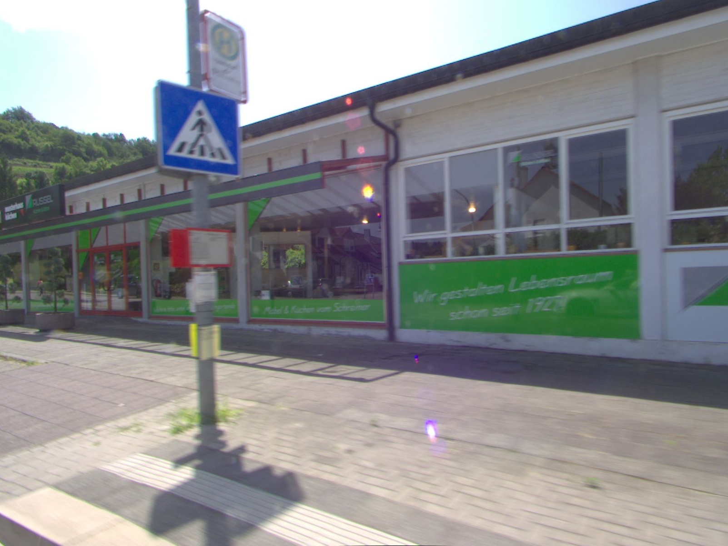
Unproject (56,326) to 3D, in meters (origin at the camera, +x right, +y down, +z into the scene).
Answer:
(-8.16, 1.37, 12.44)

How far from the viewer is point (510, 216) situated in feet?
25.3

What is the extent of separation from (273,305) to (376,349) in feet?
12.6

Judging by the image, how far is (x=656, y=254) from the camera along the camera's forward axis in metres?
6.20

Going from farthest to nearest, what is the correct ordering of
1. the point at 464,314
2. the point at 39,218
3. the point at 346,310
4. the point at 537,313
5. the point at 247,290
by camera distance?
the point at 39,218
the point at 247,290
the point at 346,310
the point at 464,314
the point at 537,313

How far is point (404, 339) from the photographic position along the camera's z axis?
869 centimetres

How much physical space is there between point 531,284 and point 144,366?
245 inches

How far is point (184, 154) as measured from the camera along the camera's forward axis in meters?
4.13

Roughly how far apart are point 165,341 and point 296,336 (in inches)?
105

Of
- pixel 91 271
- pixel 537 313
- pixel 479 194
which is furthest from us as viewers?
pixel 91 271

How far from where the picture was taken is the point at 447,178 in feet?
27.1

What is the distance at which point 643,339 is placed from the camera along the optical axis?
631cm

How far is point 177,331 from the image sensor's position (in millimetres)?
11661

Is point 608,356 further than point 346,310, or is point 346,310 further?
point 346,310

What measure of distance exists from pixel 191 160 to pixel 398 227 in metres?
5.21

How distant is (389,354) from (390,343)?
3.57ft

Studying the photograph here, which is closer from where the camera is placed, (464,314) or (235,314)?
(464,314)

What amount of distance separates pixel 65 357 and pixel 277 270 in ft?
20.8

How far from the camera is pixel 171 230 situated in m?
13.6

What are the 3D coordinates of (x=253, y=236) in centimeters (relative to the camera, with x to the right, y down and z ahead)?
(-280, -90, 1160)

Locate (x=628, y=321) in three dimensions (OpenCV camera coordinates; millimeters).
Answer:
(3955, 705, 6421)

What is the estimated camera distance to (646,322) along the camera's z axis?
6.29 metres
